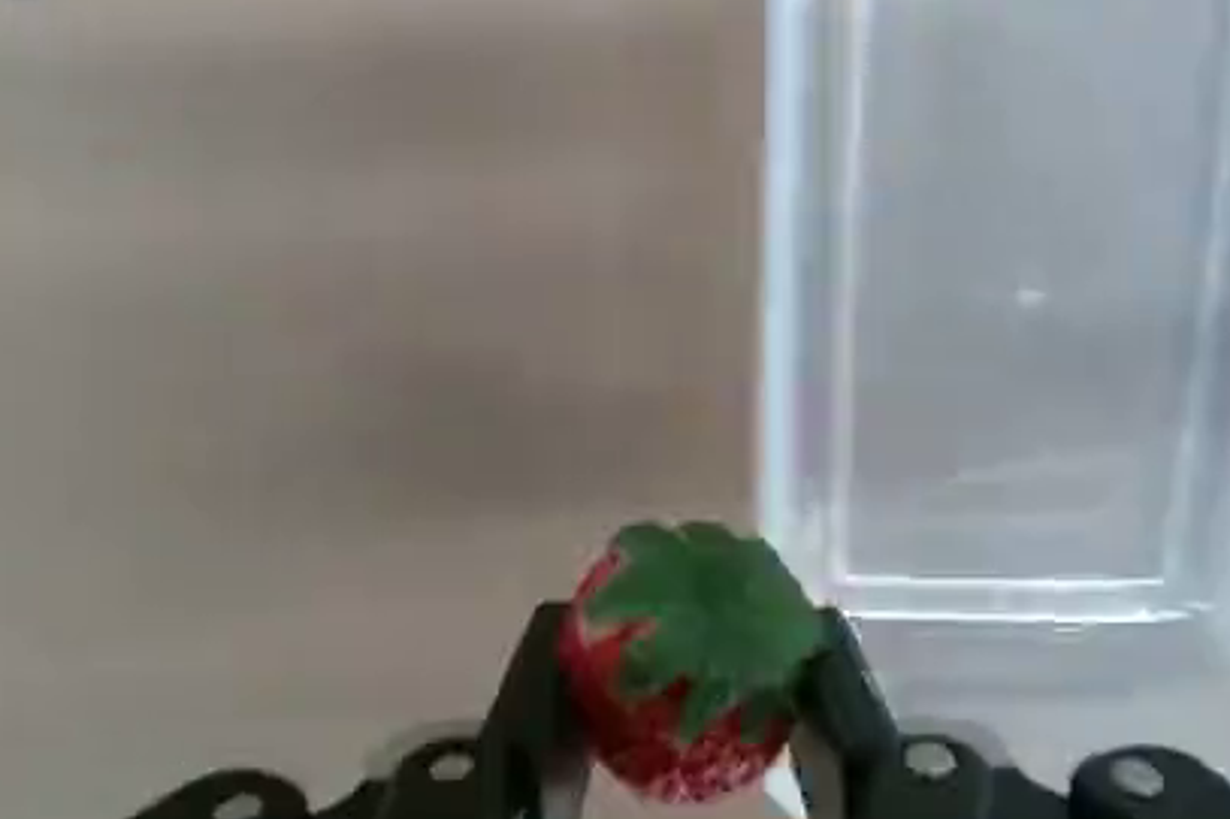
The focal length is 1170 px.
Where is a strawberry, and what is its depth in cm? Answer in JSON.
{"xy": [690, 660], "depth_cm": 13.2}
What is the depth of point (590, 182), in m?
0.276
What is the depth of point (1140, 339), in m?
0.285
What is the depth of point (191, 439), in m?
0.292
